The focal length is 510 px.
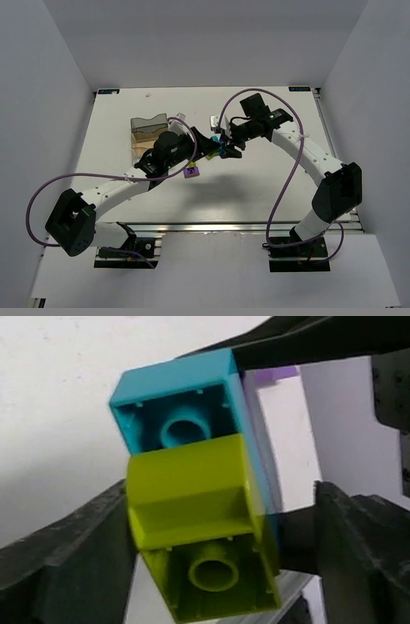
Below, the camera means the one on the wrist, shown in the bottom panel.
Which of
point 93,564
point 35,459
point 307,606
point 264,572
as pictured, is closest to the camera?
point 93,564

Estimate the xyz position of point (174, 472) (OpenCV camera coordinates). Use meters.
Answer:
(-0.008, 0.000, 0.132)

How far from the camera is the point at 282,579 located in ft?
1.95

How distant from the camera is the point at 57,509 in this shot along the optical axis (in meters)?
0.35

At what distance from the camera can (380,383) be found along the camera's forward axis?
194 mm

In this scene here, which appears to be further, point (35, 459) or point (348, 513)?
point (35, 459)

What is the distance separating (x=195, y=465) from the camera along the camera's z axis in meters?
0.13

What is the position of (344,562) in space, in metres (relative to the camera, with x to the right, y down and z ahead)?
(0.028, 0.019, 0.102)

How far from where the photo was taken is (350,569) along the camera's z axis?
0.315ft

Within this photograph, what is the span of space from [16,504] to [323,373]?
1.643ft

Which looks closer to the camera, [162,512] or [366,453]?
[162,512]

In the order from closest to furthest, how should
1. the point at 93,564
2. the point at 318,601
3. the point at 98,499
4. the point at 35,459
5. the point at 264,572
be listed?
the point at 93,564
the point at 98,499
the point at 264,572
the point at 35,459
the point at 318,601

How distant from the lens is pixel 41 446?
1.140ft

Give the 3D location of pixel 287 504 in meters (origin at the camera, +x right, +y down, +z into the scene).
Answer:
(0.102, 0.041, 0.619)

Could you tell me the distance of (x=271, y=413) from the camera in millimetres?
601

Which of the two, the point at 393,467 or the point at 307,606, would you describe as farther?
the point at 393,467

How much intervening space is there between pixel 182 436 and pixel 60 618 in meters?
0.07

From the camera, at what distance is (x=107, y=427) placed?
39.5cm

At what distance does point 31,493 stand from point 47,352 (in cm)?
9.7

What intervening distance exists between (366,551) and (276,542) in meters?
0.08

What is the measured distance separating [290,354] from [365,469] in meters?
0.61

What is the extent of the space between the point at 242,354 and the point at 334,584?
2.99 inches

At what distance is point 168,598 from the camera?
0.15 metres
